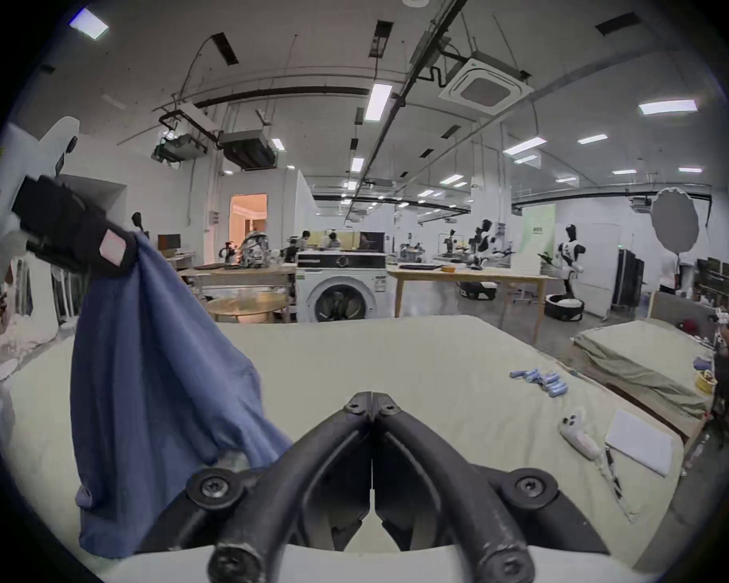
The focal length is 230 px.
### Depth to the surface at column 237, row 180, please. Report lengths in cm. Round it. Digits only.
534

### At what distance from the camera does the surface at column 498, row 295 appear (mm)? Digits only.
4388

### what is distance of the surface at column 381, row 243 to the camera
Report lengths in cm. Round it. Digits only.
770

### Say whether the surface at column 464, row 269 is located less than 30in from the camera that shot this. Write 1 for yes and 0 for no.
0

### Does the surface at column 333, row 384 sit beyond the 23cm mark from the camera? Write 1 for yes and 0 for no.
1

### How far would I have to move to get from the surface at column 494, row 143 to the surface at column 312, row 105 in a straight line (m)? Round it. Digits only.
5.53

